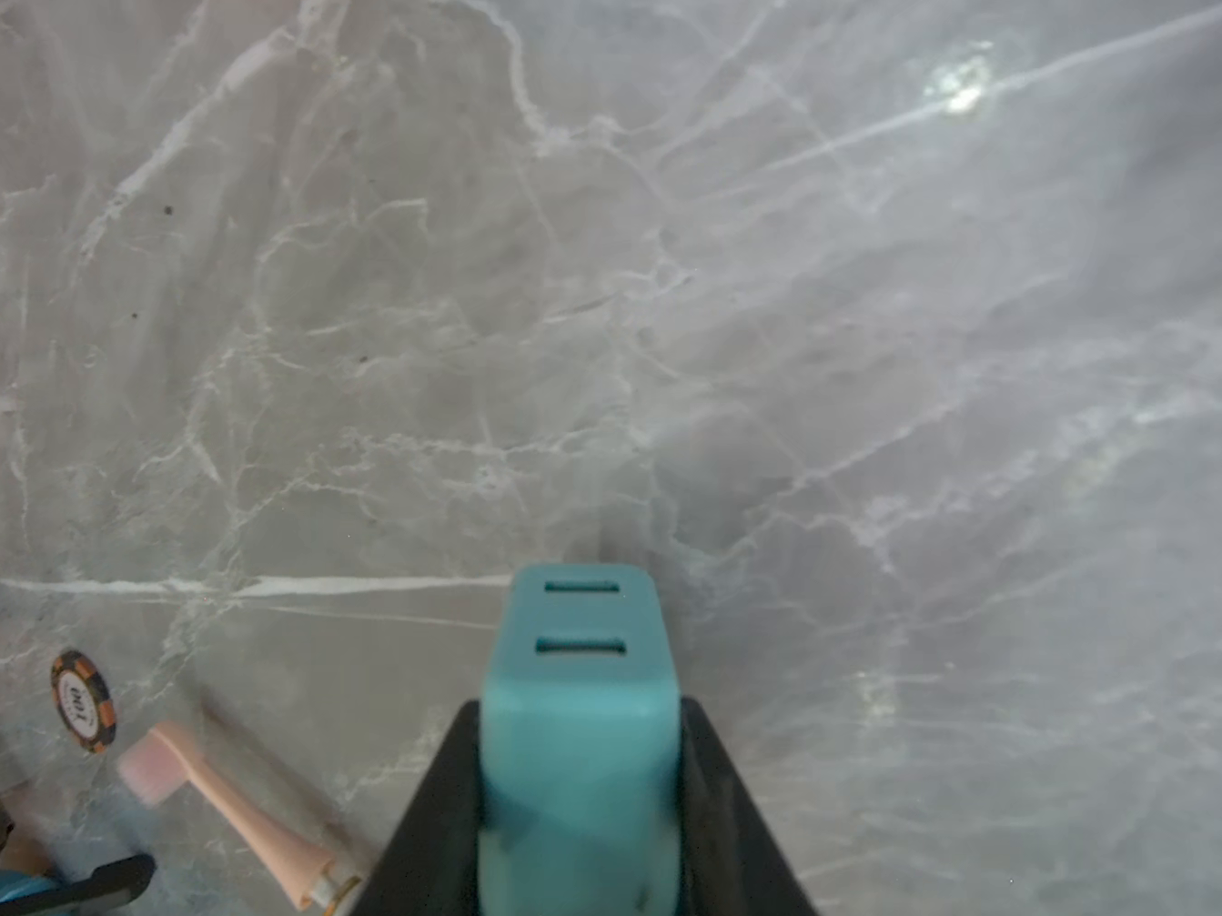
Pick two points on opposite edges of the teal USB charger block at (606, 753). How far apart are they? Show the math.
Physical span ~ 2.5 cm
Opposite edges: (479, 753), (679, 753)
Span in the image = 679 - 479 = 200 px
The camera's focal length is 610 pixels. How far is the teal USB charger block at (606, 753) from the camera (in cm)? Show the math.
Depth = focal length * physical span / span in the image = 610 * 2.5 / 200 = 7.6 cm
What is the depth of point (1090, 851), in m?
0.099
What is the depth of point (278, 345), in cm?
16.4
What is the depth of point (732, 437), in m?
0.114
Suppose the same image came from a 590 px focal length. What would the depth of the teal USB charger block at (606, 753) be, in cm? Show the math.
Depth = focal length * physical span / span in the image = 590 * 2.5 / 200 = 7.4 cm
